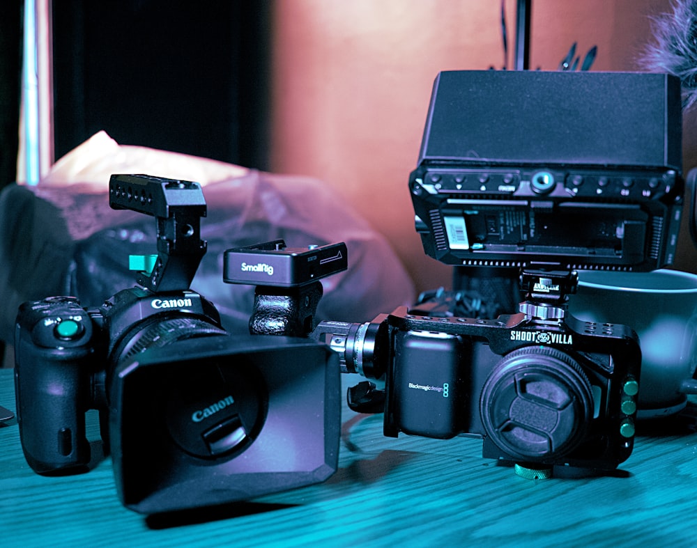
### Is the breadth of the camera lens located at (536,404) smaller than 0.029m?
No.

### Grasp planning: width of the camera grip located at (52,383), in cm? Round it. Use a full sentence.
The span of the camera grip located at (52,383) from edge to edge is 4cm.

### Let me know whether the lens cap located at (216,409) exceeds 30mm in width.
Yes.

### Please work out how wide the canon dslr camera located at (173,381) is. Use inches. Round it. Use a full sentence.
From the image, the width of the canon dslr camera located at (173,381) is estimated at 7in.

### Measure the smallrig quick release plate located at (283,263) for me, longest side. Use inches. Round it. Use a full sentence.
In real life, the smallrig quick release plate located at (283,263) is about 3in long.

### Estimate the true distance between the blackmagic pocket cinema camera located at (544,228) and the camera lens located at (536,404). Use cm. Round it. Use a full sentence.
The straight-line distance between the blackmagic pocket cinema camera located at (544,228) and the camera lens located at (536,404) is 10cm.

